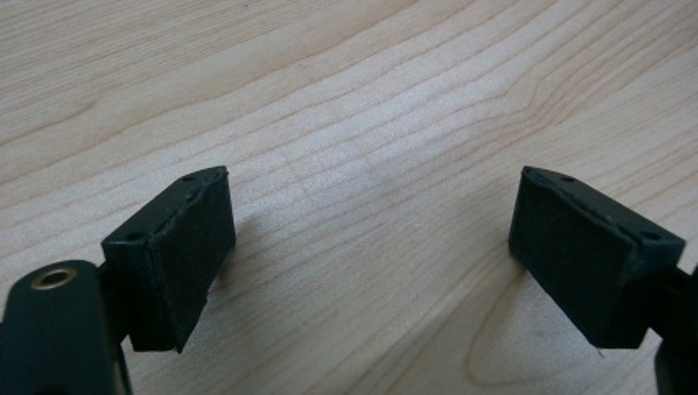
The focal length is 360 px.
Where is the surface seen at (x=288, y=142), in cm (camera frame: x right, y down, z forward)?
(-2.1, -1.9, 12.2)

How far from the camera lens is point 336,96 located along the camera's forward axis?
0.130m

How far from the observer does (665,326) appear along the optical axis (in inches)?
2.56

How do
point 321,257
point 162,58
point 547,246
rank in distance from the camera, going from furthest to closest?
point 162,58, point 321,257, point 547,246

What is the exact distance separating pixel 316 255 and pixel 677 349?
0.269 ft

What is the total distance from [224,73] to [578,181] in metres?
0.120

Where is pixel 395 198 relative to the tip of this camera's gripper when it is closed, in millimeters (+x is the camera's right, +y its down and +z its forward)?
(5, -2, 4)

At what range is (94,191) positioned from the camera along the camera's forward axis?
11.3 cm

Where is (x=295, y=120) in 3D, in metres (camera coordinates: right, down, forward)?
(-0.019, -0.027, 0.126)

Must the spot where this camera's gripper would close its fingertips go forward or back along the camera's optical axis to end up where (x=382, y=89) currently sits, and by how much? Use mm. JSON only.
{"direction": "forward", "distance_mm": 20}

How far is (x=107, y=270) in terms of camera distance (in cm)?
6.5

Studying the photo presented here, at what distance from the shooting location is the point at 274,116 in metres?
0.126

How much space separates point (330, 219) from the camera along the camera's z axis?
112 mm

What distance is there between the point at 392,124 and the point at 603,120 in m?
0.078

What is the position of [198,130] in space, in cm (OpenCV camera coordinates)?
(-5.2, -2.3, 12.3)

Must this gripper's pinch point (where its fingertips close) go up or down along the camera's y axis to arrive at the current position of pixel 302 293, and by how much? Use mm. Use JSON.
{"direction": "down", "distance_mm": 26}

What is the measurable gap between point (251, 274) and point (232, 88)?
0.225 feet

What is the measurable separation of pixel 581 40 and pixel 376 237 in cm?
11.8

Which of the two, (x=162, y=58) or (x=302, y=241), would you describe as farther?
(x=162, y=58)

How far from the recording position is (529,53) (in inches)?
5.51

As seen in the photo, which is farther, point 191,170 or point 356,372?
point 191,170

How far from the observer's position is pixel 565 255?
8.0 centimetres

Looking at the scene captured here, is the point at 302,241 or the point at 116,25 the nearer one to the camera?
the point at 302,241

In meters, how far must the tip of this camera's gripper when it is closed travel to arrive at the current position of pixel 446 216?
0.022

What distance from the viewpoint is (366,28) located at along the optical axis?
0.470 ft

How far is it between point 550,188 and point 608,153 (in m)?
0.062

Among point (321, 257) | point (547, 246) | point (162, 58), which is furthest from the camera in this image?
point (162, 58)
